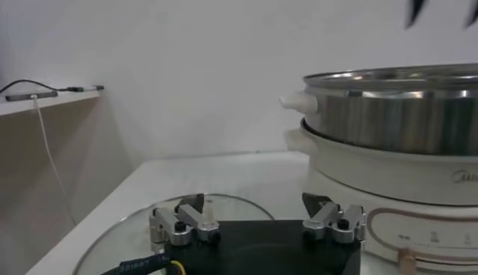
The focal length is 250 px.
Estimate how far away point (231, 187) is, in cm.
51.7
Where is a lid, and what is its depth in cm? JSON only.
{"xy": [449, 78], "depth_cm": 21.9}
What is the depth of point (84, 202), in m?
0.771
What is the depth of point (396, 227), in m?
0.277
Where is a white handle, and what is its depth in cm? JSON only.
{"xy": [299, 143], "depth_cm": 36.1}
